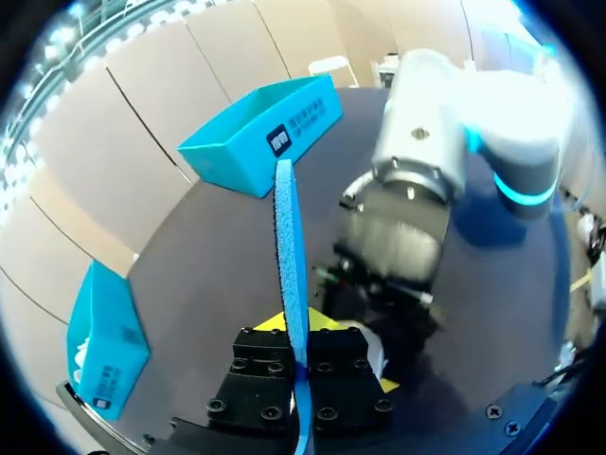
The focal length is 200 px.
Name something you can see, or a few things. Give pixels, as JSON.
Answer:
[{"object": "blue insole", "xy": [287, 245]}]

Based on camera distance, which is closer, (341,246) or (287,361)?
(287,361)

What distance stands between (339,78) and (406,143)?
7.587 feet

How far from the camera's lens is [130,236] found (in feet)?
4.133

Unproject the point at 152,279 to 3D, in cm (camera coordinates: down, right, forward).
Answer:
(11.6, -36.8, 38.7)

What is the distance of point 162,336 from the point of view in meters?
0.284

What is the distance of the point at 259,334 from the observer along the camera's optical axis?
3.48 inches

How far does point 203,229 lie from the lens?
41.4 cm

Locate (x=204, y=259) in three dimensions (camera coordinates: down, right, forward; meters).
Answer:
(0.053, -0.192, 0.359)

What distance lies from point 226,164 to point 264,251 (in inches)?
7.25

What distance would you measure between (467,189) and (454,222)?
0.085 m

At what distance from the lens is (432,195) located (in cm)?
13.2

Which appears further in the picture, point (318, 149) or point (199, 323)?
point (318, 149)

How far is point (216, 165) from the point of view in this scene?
1.258ft

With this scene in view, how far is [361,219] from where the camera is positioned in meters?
0.144

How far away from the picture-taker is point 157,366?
9.68 inches

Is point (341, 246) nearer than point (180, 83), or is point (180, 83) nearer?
point (341, 246)

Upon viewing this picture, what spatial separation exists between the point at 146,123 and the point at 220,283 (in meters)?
1.556
